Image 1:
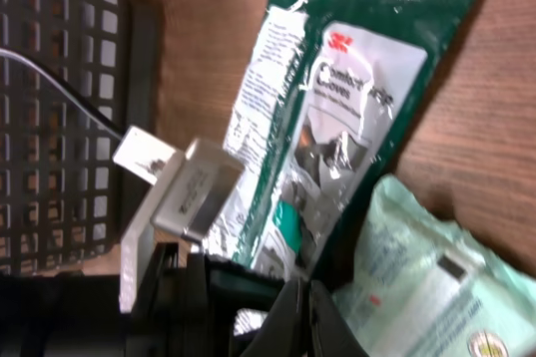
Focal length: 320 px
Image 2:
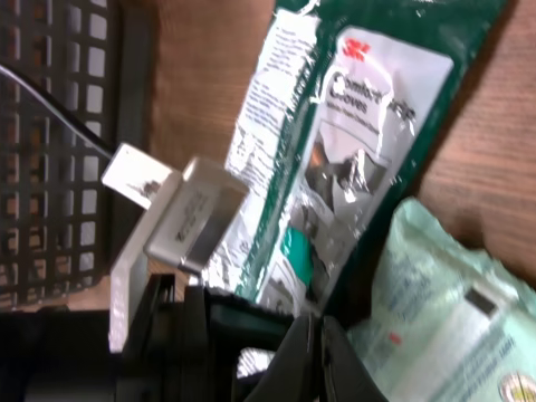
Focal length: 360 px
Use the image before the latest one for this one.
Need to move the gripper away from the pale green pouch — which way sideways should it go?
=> Left
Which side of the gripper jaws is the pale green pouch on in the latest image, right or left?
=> Right
